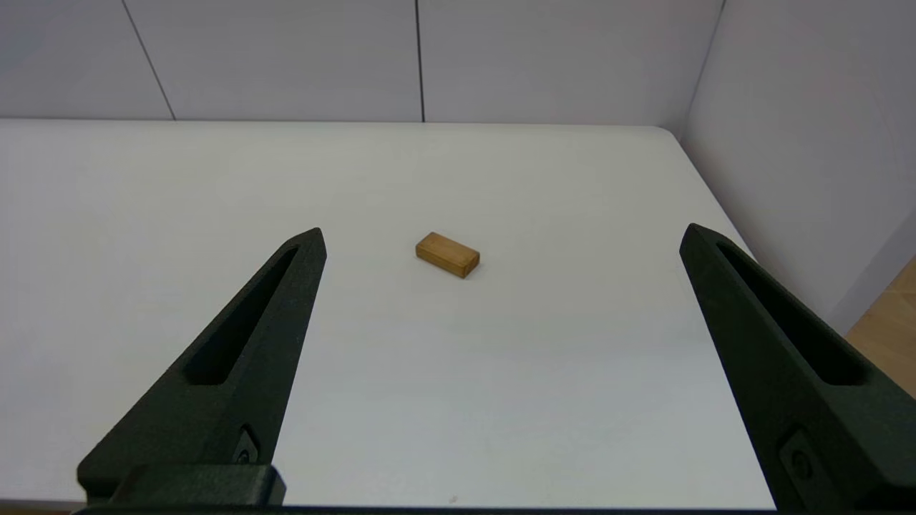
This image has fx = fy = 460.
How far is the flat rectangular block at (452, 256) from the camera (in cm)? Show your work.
Physical size ≈ 6.2 cm
Edges: (419, 241), (475, 267)
Size in pixels = √((475 − 419)² + (267 − 241)²) = 62 px
Distance from the camera = focal length × physical size / size in pixels = 460 × 6.2 / 62 = 46.0 cm
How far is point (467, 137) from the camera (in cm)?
67.4
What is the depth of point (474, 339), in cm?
38.2
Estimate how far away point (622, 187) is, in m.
0.563
